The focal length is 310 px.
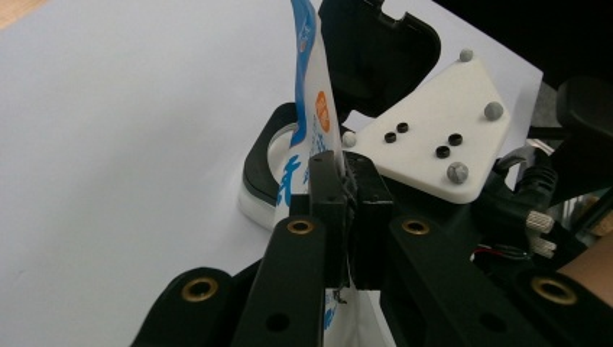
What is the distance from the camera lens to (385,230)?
0.273ft

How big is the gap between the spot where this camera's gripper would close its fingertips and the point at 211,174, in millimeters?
186

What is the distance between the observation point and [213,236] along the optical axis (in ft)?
0.835

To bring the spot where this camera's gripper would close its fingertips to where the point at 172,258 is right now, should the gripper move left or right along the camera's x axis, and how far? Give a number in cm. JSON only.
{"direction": "left", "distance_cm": 11.3}

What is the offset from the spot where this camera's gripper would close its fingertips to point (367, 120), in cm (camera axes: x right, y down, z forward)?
(5.6, -5.9, 22.5)

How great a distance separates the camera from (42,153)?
24.5 cm

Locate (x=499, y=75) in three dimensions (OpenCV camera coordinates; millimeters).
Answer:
(258, -131, 417)

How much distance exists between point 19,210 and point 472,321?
0.296 metres

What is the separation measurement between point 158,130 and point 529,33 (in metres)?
0.622

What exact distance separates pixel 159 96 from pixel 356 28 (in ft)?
0.644

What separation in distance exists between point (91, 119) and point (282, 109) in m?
0.172

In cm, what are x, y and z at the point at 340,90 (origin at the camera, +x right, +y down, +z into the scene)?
(2.3, -5.7, 21.5)

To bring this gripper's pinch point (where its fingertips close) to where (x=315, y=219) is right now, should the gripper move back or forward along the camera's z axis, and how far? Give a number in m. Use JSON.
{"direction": "back", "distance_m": 0.034}

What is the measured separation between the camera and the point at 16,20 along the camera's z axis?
0.918 feet

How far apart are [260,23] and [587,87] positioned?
39.5cm

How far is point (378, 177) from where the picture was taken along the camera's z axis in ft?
0.313

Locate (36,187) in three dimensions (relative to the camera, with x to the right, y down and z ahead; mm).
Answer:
(-204, 10, 236)

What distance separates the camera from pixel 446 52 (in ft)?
1.335

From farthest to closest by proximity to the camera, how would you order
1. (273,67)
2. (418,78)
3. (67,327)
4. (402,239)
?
(273,67)
(67,327)
(418,78)
(402,239)

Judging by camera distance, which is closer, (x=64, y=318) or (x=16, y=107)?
(x=64, y=318)

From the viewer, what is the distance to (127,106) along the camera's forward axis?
0.907 feet

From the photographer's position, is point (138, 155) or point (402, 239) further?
point (138, 155)

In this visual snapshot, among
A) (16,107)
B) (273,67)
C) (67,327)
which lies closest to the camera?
(67,327)

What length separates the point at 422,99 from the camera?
0.167m

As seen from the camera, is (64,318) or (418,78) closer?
(418,78)

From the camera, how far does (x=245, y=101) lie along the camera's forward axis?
0.308 meters

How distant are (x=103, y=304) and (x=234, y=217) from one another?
109 millimetres
